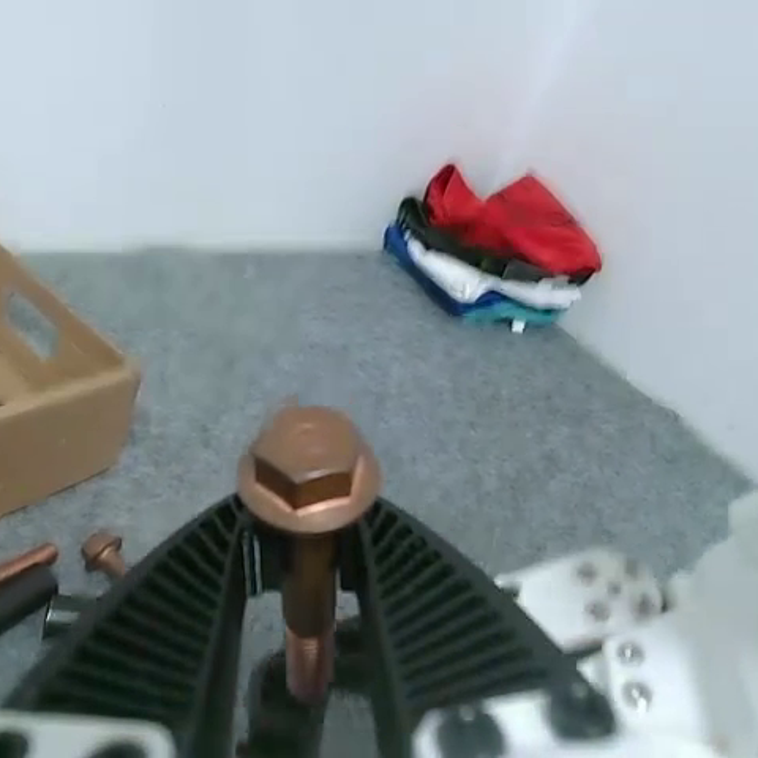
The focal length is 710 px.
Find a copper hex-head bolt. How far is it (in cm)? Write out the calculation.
Pixel: (101, 548)
Edge pixels: (99, 531), (106, 573)
Span in pixels = sqrt((106 - 99)^2 + (573 - 531)^2) = 43 px
Real span ≈ 2.0 cm
Distance from the camera = focal length * real span / span in pixels = 710 * 2.0 / 43 = 33.0 cm
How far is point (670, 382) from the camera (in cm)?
70.8
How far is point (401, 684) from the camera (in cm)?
8.3
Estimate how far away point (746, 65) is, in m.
0.615
